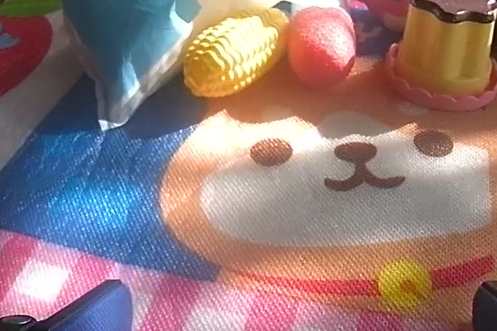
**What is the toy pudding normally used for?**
Pretend food play

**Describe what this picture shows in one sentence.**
Toy foods, including corn and a pudding, sit with a blue item on a colorful cloth printed with a smiling cartoon animal face, with dark gripper tips at the bottom corners.

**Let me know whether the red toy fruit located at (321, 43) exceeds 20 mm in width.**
Yes.

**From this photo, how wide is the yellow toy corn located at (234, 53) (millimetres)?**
I'd estimate 31 mm.

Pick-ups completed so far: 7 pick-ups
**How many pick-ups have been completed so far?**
So far, 7 pick-ups have been completed.

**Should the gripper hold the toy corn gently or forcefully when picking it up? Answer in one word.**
Gently

